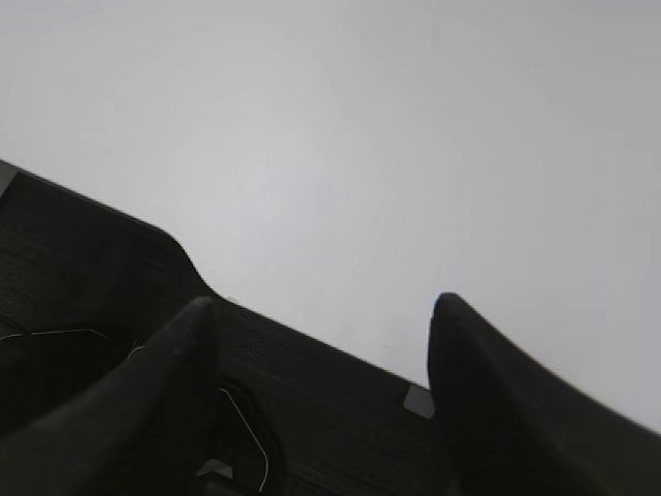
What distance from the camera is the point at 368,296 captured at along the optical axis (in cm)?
31.0

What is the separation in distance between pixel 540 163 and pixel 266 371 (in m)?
0.74

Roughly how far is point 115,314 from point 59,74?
2.352ft

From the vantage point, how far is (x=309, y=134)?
34.2 centimetres

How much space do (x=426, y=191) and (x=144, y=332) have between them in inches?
31.21

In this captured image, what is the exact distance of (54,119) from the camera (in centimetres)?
34.1

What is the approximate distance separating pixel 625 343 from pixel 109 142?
34.7 centimetres

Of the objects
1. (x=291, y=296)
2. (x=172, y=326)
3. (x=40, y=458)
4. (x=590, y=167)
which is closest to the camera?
(x=40, y=458)

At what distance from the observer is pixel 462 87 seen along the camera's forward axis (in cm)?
35.6

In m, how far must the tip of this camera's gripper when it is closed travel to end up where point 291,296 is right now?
0.19

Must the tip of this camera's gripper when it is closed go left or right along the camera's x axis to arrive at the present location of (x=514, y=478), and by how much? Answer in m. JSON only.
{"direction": "right", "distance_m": 0.028}

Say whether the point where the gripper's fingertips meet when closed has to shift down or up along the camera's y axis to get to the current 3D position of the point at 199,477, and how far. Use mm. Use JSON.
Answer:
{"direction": "down", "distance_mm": 97}

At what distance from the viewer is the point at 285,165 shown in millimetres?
335

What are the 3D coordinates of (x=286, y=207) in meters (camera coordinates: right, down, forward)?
(-0.030, -0.014, 0.326)

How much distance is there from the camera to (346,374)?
95.6cm

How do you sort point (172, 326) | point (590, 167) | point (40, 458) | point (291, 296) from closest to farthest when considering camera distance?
point (40, 458) < point (172, 326) < point (291, 296) < point (590, 167)

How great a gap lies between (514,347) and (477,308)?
0.734 ft

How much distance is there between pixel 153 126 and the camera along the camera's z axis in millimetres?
341

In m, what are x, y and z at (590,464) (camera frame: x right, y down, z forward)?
(0.030, 0.028, 0.060)

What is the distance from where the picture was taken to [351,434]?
0.93 meters

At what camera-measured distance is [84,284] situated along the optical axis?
988 mm

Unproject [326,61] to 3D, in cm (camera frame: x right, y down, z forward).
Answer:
(-0.4, -11.8, 35.9)

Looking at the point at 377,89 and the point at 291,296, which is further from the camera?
the point at 377,89

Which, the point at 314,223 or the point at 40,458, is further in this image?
the point at 314,223

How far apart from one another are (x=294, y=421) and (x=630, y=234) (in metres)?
0.74

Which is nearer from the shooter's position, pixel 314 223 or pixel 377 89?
pixel 314 223

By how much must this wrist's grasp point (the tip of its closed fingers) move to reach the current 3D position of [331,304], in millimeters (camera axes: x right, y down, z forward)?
(0, 21, 187)
